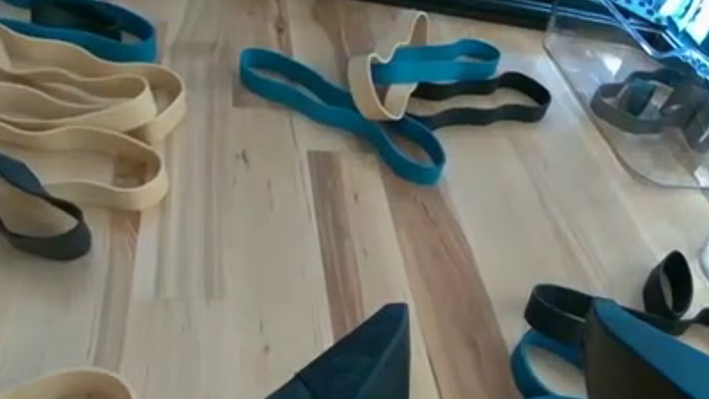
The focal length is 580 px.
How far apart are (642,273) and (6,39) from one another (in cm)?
40.4

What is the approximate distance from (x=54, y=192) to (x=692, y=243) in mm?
387

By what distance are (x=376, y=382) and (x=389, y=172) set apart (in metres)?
0.299

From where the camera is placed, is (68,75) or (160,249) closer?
(160,249)

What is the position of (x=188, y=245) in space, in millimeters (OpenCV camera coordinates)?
(-79, 23, 297)

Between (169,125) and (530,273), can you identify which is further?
(169,125)

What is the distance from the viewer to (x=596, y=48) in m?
0.492

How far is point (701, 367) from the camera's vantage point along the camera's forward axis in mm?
68

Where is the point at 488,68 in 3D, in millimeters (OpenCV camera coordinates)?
(111, -108, 469)

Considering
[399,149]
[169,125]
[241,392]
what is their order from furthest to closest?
[399,149]
[169,125]
[241,392]

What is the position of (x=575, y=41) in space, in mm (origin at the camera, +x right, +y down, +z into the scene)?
(208, -149, 522)

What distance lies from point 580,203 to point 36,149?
1.062 feet

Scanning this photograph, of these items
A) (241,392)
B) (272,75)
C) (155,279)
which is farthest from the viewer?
(272,75)

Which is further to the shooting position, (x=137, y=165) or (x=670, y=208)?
(x=670, y=208)

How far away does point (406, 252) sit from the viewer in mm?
319

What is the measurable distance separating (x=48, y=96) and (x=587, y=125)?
0.377 meters

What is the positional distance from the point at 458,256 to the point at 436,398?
0.092 m

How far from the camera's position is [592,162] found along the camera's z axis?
1.385 feet

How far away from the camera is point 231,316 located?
271 millimetres

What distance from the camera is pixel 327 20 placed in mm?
500

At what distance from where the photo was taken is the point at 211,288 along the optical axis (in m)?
0.281

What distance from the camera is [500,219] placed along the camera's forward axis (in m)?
0.354

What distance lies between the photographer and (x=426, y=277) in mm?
308
